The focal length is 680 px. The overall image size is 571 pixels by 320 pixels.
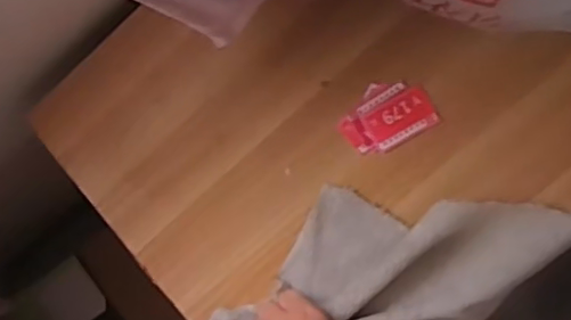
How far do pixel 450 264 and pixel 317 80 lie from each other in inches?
9.49

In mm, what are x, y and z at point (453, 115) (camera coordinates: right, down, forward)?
(175, -46, 726)

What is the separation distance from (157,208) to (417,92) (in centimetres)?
31.3

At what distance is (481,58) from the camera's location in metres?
0.715

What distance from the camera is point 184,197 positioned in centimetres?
76.4

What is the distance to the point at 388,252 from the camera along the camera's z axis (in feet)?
2.373

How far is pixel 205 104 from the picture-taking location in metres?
0.759

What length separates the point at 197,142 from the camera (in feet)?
2.506

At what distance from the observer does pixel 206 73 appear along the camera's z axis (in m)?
0.753

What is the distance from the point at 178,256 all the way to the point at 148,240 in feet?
0.126

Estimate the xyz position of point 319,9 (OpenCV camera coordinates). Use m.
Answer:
(0.035, -0.158, 0.725)

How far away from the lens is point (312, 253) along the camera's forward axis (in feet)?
2.415

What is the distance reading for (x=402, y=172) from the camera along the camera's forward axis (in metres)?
0.732

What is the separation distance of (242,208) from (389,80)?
21.2cm

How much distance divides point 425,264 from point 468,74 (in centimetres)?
20.3

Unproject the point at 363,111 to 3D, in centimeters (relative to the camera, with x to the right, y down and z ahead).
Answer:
(8.2, -5.2, 73.2)

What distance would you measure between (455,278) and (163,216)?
324 millimetres

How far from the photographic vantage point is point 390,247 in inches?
28.55
